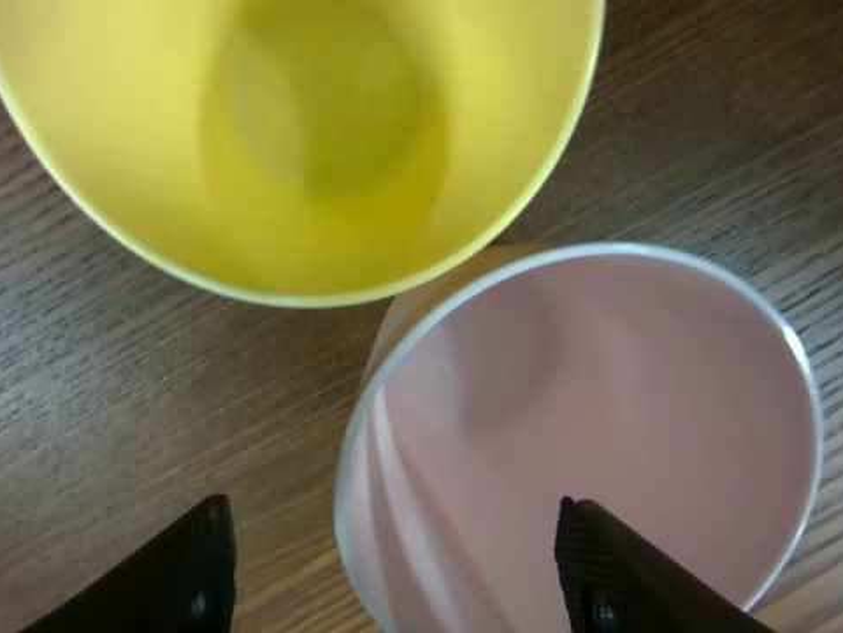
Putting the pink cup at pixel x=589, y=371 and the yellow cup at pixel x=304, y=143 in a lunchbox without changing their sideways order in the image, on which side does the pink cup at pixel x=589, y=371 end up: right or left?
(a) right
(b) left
(a) right
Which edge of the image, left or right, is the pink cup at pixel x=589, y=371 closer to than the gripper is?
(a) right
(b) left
(a) right
